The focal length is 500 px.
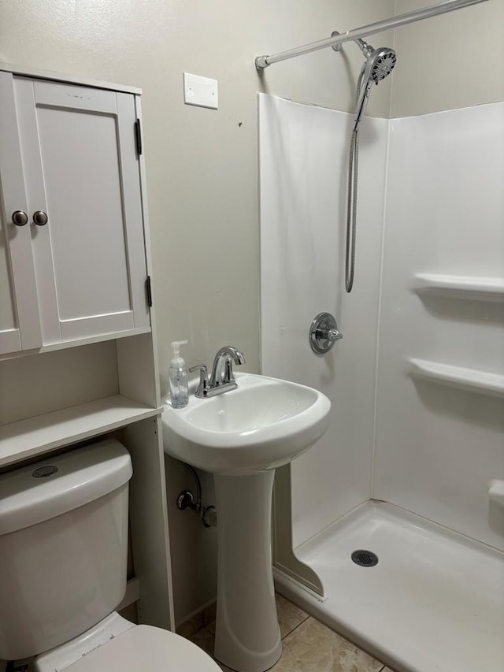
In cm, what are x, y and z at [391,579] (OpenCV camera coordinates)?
(53, 92, 190)

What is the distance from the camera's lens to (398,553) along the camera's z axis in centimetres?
205

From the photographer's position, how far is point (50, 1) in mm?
1123

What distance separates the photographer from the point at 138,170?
116 cm

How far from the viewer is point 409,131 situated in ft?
6.61

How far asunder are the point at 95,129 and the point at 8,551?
0.92 meters

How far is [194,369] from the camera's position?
1.51m

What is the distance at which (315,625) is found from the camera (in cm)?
172

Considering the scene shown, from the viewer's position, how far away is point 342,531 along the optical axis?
2.16m

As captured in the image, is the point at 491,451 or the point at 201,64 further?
the point at 491,451

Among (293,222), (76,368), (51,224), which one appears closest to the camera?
(51,224)

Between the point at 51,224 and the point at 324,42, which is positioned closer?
the point at 51,224

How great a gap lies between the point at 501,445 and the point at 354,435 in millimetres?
575

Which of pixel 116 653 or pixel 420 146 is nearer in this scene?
pixel 116 653

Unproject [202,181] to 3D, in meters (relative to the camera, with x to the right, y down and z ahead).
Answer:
(-0.15, -0.46, 1.50)

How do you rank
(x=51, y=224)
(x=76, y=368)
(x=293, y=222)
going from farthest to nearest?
(x=293, y=222) → (x=76, y=368) → (x=51, y=224)

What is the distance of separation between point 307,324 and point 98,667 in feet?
4.00

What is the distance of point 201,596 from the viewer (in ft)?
5.72

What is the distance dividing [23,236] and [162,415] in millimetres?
605

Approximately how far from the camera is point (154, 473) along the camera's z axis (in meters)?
1.35

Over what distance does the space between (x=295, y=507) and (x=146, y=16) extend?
169 centimetres

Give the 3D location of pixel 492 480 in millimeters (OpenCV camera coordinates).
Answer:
(948, 571, 1985)

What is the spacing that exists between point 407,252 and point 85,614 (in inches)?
67.0
